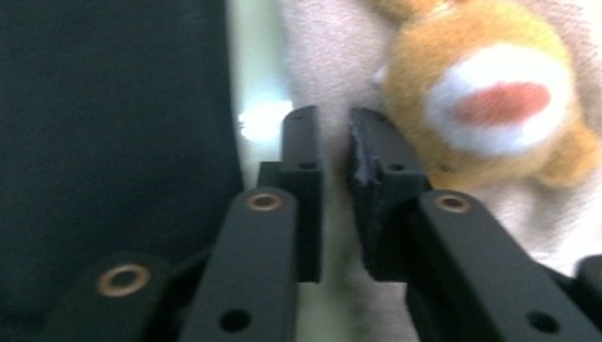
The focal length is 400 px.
> Compute the depth of the point at (430, 212) in camera coordinates.
a: 2.7 inches b: 4.3 inches
a: 2.7 inches
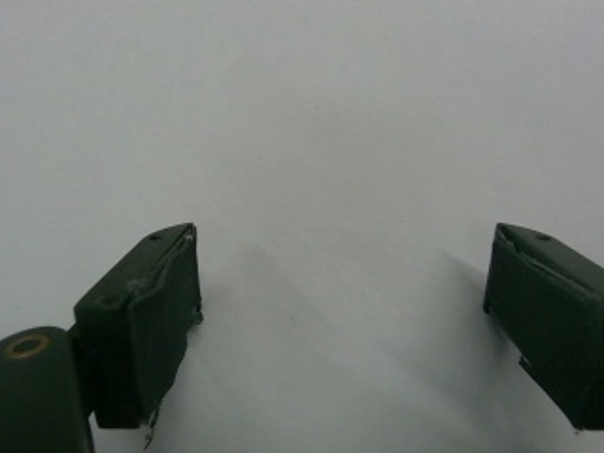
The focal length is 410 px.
> Compute the depth of the point at (304, 117) in camera coordinates.
a: 11.0 inches b: 5.3 inches
b: 5.3 inches
